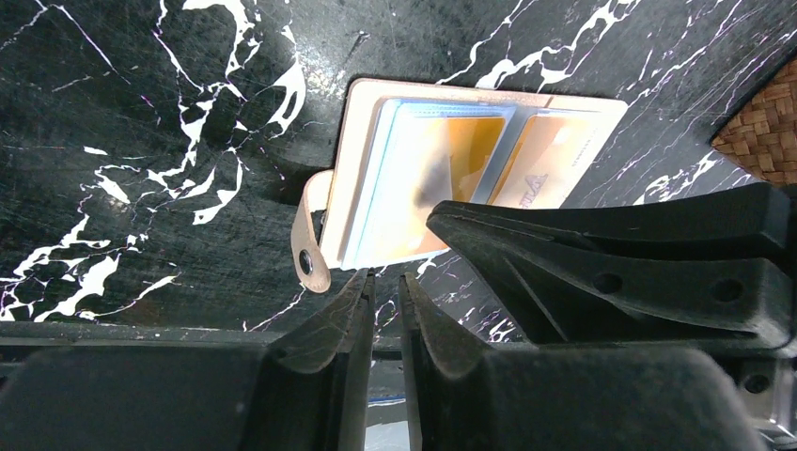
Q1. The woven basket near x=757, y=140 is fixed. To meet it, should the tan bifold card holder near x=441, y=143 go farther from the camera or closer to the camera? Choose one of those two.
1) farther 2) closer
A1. 1) farther

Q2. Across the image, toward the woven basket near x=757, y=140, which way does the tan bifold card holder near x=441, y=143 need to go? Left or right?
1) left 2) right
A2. 2) right

